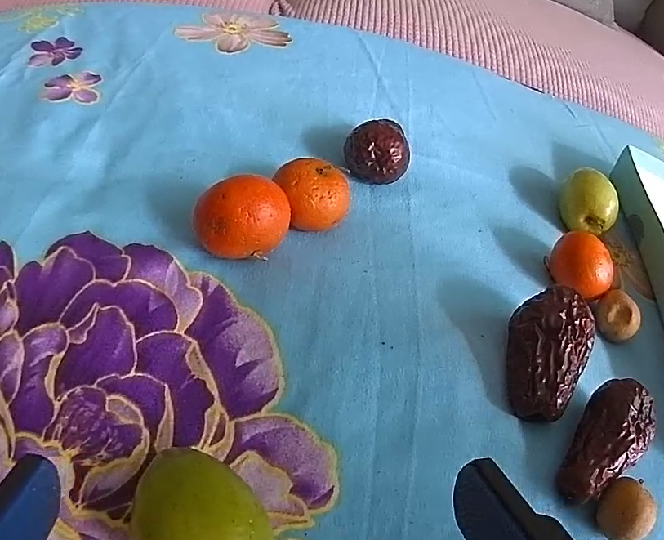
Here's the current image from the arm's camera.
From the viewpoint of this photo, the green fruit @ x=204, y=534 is 0.107 metres away.
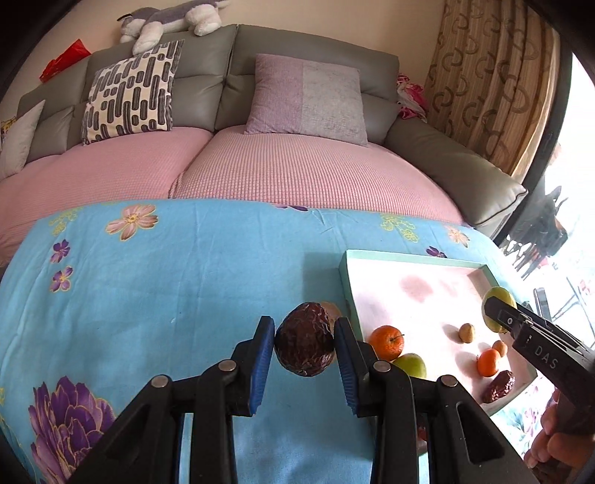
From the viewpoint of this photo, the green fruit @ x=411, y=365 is 0.169 metres away.
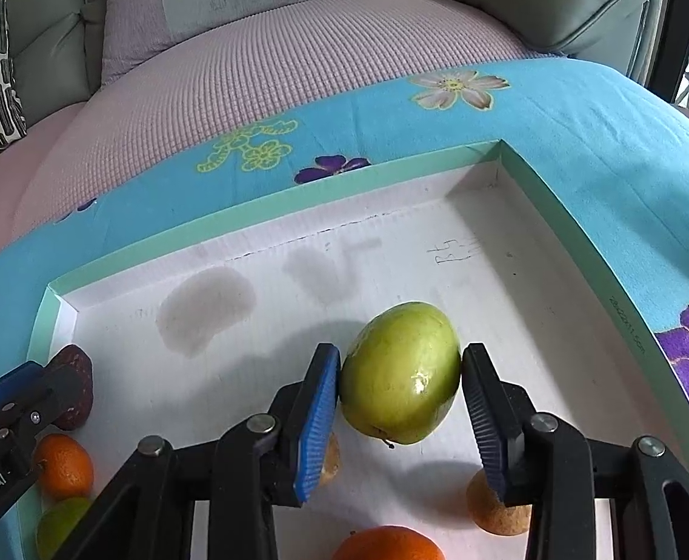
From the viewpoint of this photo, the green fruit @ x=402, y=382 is 0.103 metres away.
